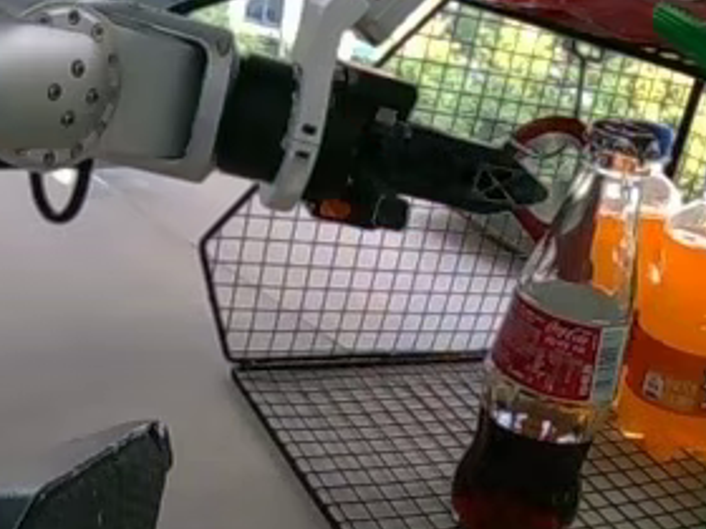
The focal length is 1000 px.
What's the camera's distance to the point at <220, 492>?
about 399 mm
Which sits in front relative to the camera, the point at <561, 225> or the point at <51, 472>?
the point at <51, 472>
Which object lies further away from the lens, the point at <308, 144> or the point at <124, 429>?
the point at <308, 144>
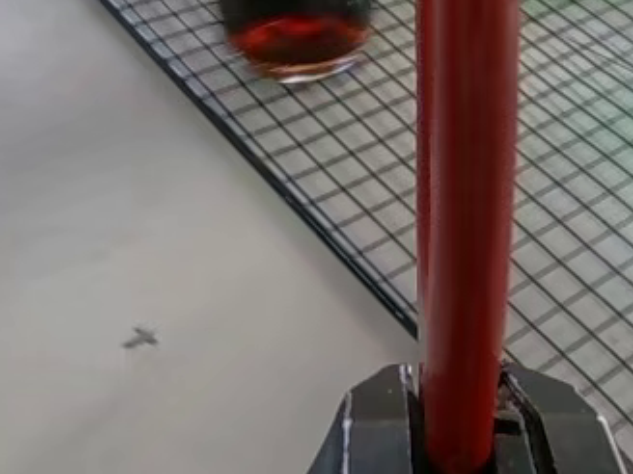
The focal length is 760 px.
What's the camera's distance to the point at <209, 322>?
about 206 mm
Which sits in front relative to the camera, the point at <269, 232> or the point at <421, 473>?
the point at <421, 473>
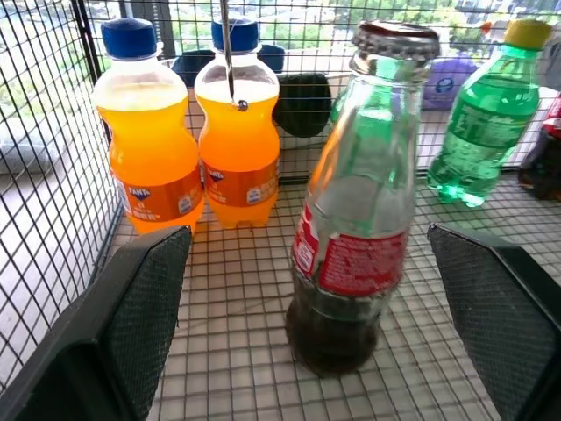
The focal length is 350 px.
What's the camera's distance to the point at <260, 249>?
about 302 mm
Which sits in front relative to the camera, the point at <365, 231> or the point at <160, 145>?
the point at <365, 231>
